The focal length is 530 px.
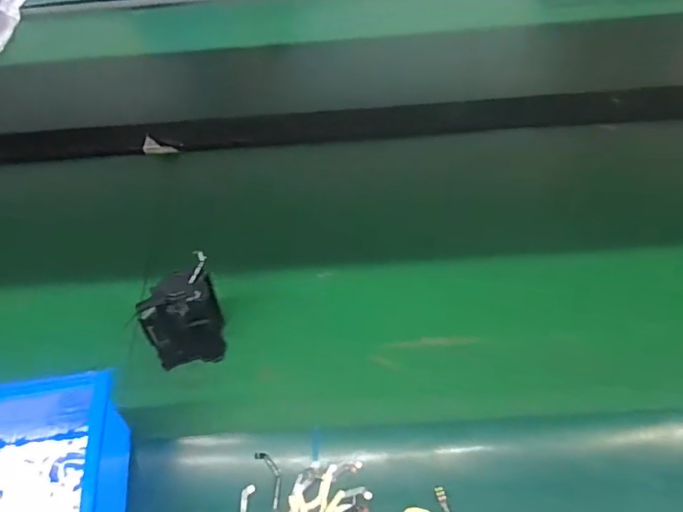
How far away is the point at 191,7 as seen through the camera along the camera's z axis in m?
0.777

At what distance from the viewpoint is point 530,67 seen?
41.35 inches

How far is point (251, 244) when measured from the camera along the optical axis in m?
0.567

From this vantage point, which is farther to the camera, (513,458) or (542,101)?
(542,101)

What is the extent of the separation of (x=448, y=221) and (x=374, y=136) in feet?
0.404

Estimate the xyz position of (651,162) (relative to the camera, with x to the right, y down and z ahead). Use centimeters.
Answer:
(32.2, -10.1, 58.9)

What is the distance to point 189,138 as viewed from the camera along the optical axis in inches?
20.74

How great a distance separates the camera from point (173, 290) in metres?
0.347

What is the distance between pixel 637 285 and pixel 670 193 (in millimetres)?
214

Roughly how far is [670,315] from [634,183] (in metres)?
0.215

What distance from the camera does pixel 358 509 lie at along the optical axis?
312mm

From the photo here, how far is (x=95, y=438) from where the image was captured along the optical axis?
26.7cm

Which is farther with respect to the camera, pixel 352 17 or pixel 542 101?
pixel 352 17

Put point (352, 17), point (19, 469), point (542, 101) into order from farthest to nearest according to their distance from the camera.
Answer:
point (352, 17) > point (542, 101) > point (19, 469)

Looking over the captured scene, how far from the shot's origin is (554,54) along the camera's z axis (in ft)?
3.442

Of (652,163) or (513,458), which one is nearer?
(513,458)

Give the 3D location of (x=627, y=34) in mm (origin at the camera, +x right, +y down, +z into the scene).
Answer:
(555, -439, 1093)

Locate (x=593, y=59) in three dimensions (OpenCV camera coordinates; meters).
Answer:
(0.497, -0.397, 1.108)

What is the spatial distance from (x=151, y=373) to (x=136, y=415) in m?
0.033

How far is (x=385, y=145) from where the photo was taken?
575 millimetres

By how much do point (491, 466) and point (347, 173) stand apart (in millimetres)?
340

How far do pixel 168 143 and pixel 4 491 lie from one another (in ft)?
1.102

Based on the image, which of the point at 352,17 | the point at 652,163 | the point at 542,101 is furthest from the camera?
the point at 352,17
